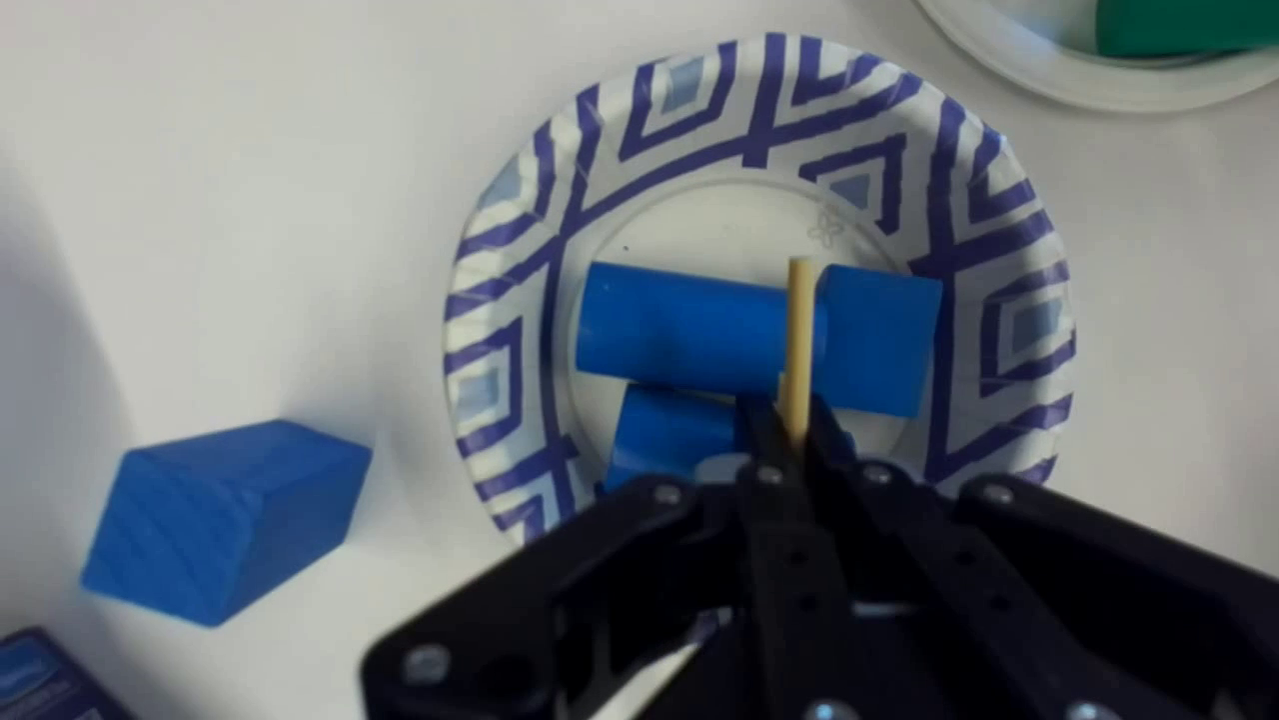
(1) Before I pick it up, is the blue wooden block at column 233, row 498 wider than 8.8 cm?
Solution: No
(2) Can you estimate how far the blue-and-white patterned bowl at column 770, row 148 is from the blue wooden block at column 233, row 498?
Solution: About 14.7 cm.
